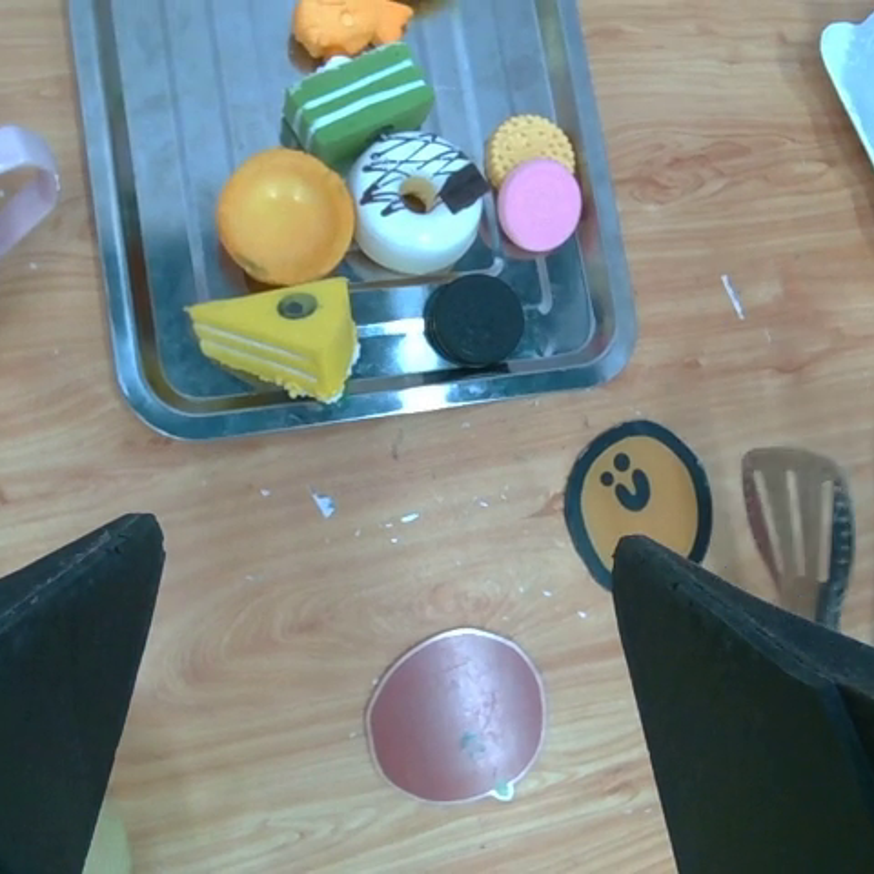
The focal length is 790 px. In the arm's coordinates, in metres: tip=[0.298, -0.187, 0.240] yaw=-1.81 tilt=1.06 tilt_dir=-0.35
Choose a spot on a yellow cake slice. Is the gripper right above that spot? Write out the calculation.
Yellow cake slice: pixel (281, 335)
Spot straight below the gripper: (294, 564)
Error right in the picture ≈ -0.014 m
Error up in the picture ≈ 0.094 m
Picture right, in the arm's axes = (cos(yaw), sin(yaw)) = (cos(-1.81), sin(-1.81)) = (-0.237, -0.972)
Picture up, in the arm's axes = (-sin(yaw), cos(yaw)) = (0.972, -0.237)
Move = error right × picture right + error up × picture up = -0.014 × (-0.237, -0.972) + 0.094 × (0.972, -0.237) = (0.095, -0.009) m
Goal = tip + move = (0.298, -0.187) + (0.095, -0.009) = (0.393, -0.196) m
Distance to move = √(0.095² + (-0.009)²) = 0.095 m
Lined up (within 0.02 m)? 0.095 ≥ 0.02, so no
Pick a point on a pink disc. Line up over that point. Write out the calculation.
Pink disc: pixel (538, 192)
Spot straight below the gripper: (294, 564)
Error right in the picture ≈ 0.112 m
Error up in the picture ≈ 0.188 m
Picture right, in the arm's axes = (cos(yaw), sin(yaw)) = (cos(-1.81), sin(-1.81)) = (-0.237, -0.972)
Picture up, in the arm's axes = (-sin(yaw), cos(yaw)) = (0.972, -0.237)
Move = error right × picture right + error up × picture up = 0.112 × (-0.237, -0.972) + 0.188 × (0.972, -0.237) = (0.156, -0.153) m
Goal = tip + move = (0.298, -0.187) + (0.156, -0.153) = (0.454, -0.340) m
Distance to move = √(0.156² + (-0.153)²) = 0.219 m
Lined up before the move (within 0.02 m)? 0.219 ≥ 0.02, so no
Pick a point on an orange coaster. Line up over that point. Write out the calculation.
Orange coaster: pixel (634, 492)
Spot straight below the gripper: (294, 564)
Error right in the picture ≈ 0.173 m
Error up in the picture ≈ 0.041 m
Picture right, in the arm's axes = (cos(yaw), sin(yaw)) = (cos(-1.81), sin(-1.81)) = (-0.237, -0.972)
Picture up, in the arm's axes = (-sin(yaw), cos(yaw)) = (0.972, -0.237)
Move = error right × picture right + error up × picture up = 0.173 × (-0.237, -0.972) + 0.041 × (0.972, -0.237) = (-0.001, -0.178) m
Goal = tip + move = (0.298, -0.187) + (-0.001, -0.178) = (0.297, -0.365) m
Distance to move = √((-0.001)² + (-0.178)²) = 0.178 m
Lined up before the move (within 0.02 m)? 0.178 ≥ 0.02, so no
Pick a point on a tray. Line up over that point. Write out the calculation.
Tray: pixel (190, 64)
Spot straight below the gripper: (294, 564)
Error right in the picture ≈ -0.063 m
Error up in the picture ≈ 0.241 m
Picture right, in the arm's axes = (cos(yaw), sin(yaw)) = (cos(-1.81), sin(-1.81)) = (-0.237, -0.972)
Picture up, in the arm's axes = (-sin(yaw), cos(yaw)) = (0.972, -0.237)
Move = error right × picture right + error up × picture up = -0.063 × (-0.237, -0.972) + 0.241 × (0.972, -0.237) = (0.249, 0.004) m
Goal = tip + move = (0.298, -0.187) + (0.249, 0.004) = (0.547, -0.183) m
Distance to move = √(0.249² + 0.004²) = 0.249 m
Lined up before the move (within 0.02 m)? 0.249 ≥ 0.02, so no
